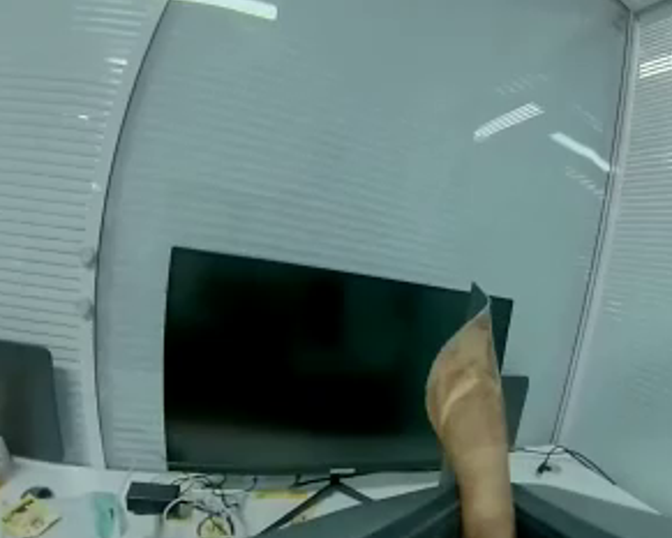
Q: how far apart point 310,462 and point 601,8
(in cm) Roughly is fine. Say it as you would aloud.
A: one hundred fifty-six centimetres
Q: Measure the monitor near 296,361 to point 513,100, straight line. (in cm) Roughly is fine. Say it as you would aloud.
A: eighty-one centimetres
Q: Give me the depth of the monitor near 296,361. (in cm) Roughly is fine. Say it as you would aloud.
A: fifty-eight centimetres
Q: Please determine how far apart point 590,98 and point 439,280 are. (in cm) Roughly is fine. Say it as you would aloud.
A: seventy-seven centimetres
Q: I want to know how far point 590,98 is from the camera. (in cm) Roughly is fine. Say it as you would aloud.
A: eighty-three centimetres
Q: Point 310,462 vs point 580,303, which is nearer the lens?
A: point 310,462
Q: Where along the depth axis is point 439,280, counting from the camera, in cm? Roughly is fine. Say it as you would aloud.
A: seventy-nine centimetres
